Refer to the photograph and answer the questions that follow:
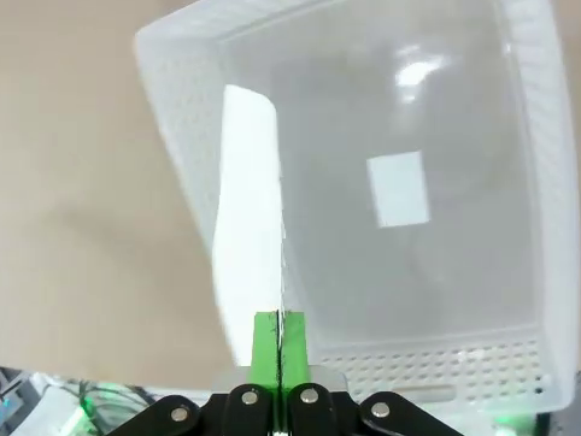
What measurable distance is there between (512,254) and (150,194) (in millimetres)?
289

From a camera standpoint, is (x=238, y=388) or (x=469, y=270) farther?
(x=469, y=270)

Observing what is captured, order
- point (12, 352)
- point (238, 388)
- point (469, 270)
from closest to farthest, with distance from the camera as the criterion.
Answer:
point (238, 388), point (469, 270), point (12, 352)

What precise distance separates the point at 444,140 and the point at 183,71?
0.550 ft

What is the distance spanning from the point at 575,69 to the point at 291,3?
0.601 feet

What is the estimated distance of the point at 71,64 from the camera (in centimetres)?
33.2

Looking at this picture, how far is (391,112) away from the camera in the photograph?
0.267 meters

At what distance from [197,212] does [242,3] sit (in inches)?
4.82

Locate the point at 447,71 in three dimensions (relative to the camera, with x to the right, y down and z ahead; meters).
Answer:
(0.096, -0.089, 0.245)

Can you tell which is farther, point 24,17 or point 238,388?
point 24,17

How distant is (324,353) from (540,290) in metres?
0.181

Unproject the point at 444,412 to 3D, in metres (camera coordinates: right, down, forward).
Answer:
(0.103, 0.130, 0.262)

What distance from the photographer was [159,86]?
233 millimetres

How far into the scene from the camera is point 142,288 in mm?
408

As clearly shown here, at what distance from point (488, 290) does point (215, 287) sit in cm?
22.6

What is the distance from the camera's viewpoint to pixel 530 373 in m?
0.260

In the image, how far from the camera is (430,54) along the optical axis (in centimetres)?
24.4

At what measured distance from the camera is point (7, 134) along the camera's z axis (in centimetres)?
39.3

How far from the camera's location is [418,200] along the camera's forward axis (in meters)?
0.285

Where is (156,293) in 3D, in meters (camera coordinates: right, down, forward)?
(-0.130, 0.072, 0.405)

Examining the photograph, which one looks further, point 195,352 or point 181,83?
point 195,352

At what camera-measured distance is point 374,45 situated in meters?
0.253

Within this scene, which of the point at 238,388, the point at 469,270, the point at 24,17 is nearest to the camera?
the point at 238,388
